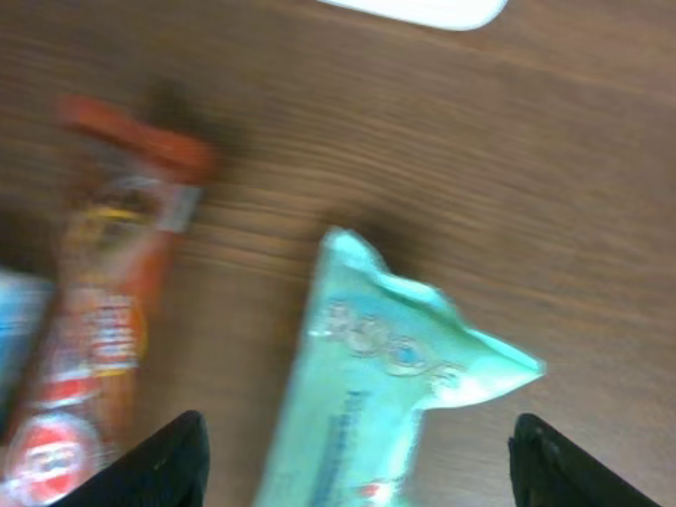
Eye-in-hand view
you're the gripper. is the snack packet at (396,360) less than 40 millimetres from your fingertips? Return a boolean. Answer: false
